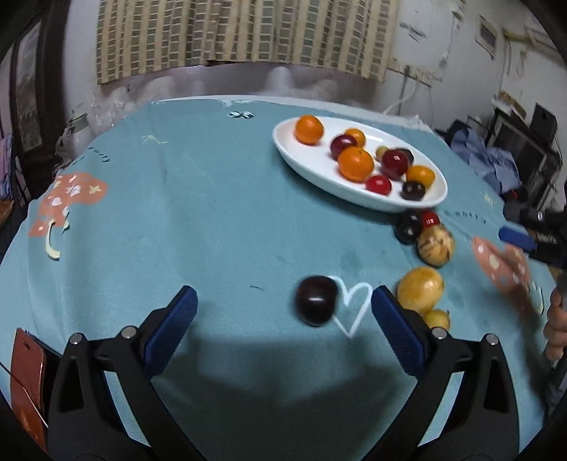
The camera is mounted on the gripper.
Find the distance between pixel x=303, y=157 and the teal printed cloth seen at x=213, y=213. I need it in m. Answer in a sentence.
The distance separating pixel x=303, y=157 and the teal printed cloth seen at x=213, y=213 is roughly 0.151 m.
distance camera the dark plum seen at x=408, y=227
I need it in m. Answer in a sentence.
The distance between the lens and the dark plum seen at x=408, y=227 is 0.186 m.
Camera distance of the white oval plate seen at x=308, y=174? I need it in m. Answer in a sentence.
Measured from the camera, the white oval plate seen at x=308, y=174 is 0.211 m away.
What's the depth to pixel x=202, y=305? I need it in m. Answer in a sentence.
From the look of it, pixel x=202, y=305 is 0.130 m from the camera.
Pixel x=335, y=64 to the brownish round fruit seen at x=435, y=245, how far? I need it in m. Answer in a sentence.
The vector from pixel x=335, y=64 to the brownish round fruit seen at x=435, y=245 has a length of 0.975 m.
What distance is the brownish round fruit seen at x=435, y=245 from the camera at? I need it in m. Answer in a sentence.
The brownish round fruit seen at x=435, y=245 lies at roughly 0.167 m from the camera.
depth from camera for the yellow fruit seen at x=420, y=289
I need it in m. Answer in a sentence.
From the viewpoint of this photo, the yellow fruit seen at x=420, y=289 is 0.127 m away.
